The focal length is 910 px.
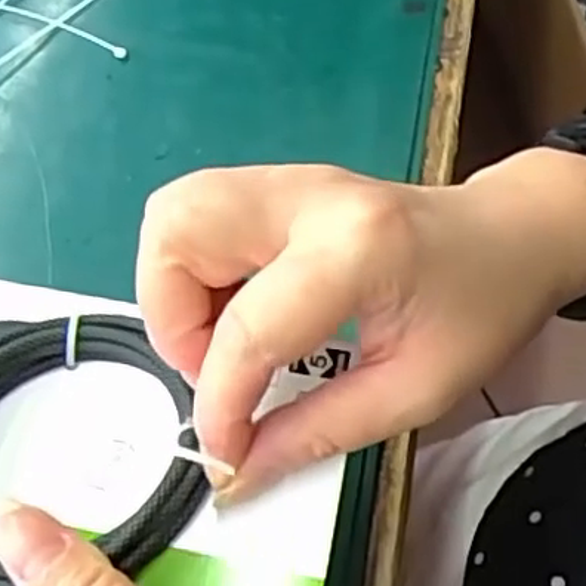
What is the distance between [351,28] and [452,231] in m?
0.196

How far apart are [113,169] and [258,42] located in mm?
90

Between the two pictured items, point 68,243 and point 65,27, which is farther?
point 65,27

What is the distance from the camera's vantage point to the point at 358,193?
0.234m

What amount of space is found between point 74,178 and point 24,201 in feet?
0.075

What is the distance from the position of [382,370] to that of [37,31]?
26.5 centimetres

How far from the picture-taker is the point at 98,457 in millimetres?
262

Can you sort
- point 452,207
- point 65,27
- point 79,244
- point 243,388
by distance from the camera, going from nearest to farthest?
point 243,388 < point 452,207 < point 79,244 < point 65,27

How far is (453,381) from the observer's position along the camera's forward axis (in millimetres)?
245

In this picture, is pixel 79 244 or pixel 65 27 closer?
pixel 79 244

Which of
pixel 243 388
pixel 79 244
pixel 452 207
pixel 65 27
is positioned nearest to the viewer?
pixel 243 388

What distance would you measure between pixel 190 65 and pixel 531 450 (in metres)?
0.237

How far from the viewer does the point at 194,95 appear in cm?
39.5

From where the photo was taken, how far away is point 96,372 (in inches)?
10.82

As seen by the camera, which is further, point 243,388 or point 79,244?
point 79,244

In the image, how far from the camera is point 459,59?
399 millimetres

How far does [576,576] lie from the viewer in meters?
0.353

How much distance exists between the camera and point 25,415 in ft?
0.888

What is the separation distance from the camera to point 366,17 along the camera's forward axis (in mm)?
410

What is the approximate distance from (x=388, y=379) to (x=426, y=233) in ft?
0.132

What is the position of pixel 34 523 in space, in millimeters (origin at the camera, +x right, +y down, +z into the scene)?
(-62, 54, 226)

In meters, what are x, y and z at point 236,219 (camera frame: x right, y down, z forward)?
(-0.015, -0.019, 0.232)

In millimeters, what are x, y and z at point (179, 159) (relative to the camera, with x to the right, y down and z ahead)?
(-48, -57, 381)
